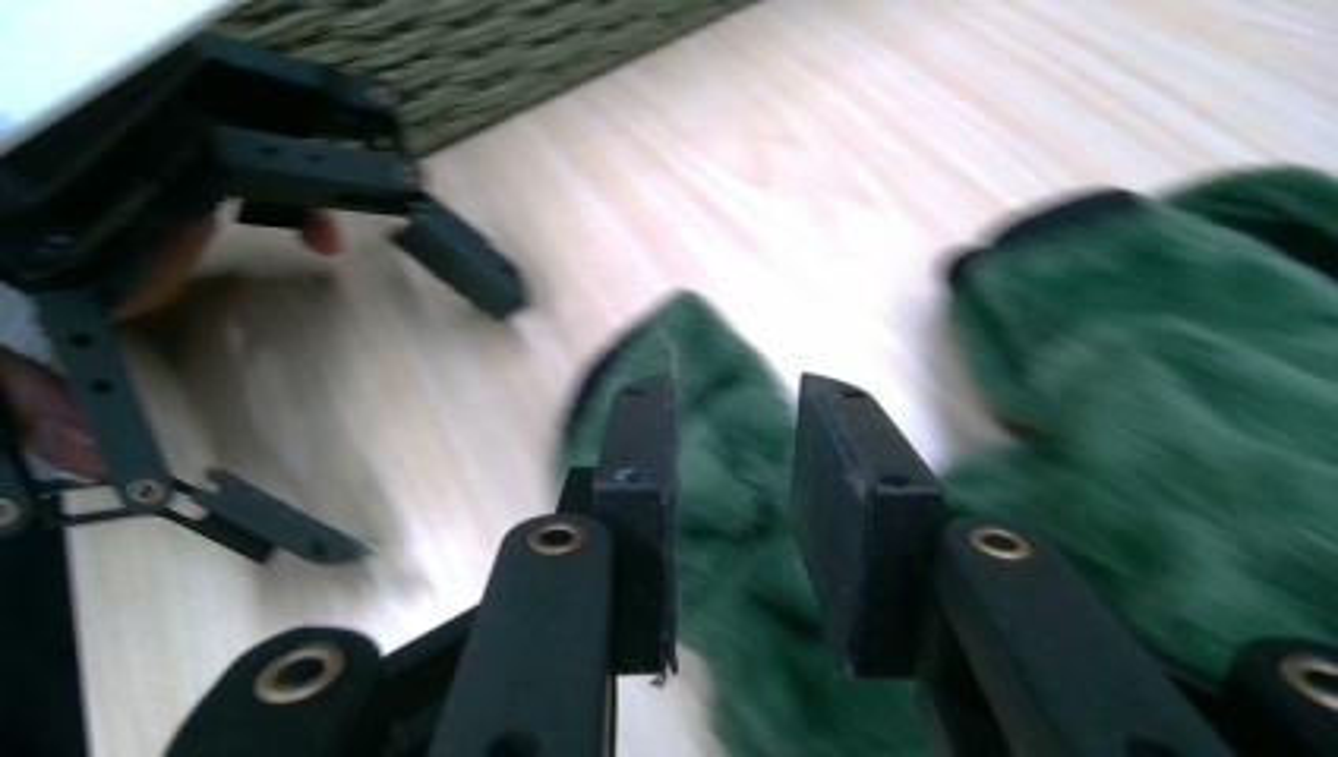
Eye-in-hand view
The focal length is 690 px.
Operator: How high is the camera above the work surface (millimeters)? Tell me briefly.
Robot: The camera is 170 millimetres above the work surface.
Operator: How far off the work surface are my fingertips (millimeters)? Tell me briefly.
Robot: The fingertips are 70 millimetres off the work surface.
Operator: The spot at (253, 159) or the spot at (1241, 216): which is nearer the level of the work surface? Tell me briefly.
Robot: The one that's lower is the spot at (1241, 216).
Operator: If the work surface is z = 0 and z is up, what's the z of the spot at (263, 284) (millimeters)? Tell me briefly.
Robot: The spot at (263, 284) is 0 millimetres above the work surface.
